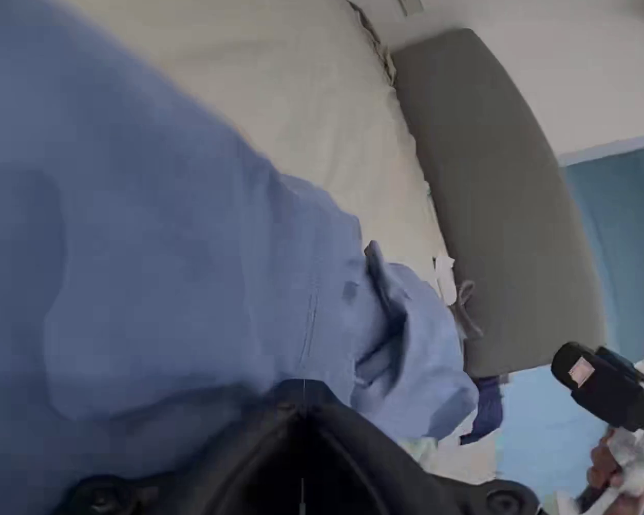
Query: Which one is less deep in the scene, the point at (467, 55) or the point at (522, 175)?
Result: The point at (522, 175).
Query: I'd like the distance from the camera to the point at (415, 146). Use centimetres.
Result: About 103.3 cm.
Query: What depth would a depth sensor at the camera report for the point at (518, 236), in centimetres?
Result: About 79.3 cm.
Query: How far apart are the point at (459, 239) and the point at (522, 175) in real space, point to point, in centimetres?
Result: About 32.4 cm.
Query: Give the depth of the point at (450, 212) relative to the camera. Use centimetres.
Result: About 92.7 cm.
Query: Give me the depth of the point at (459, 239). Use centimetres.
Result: About 89.0 cm.
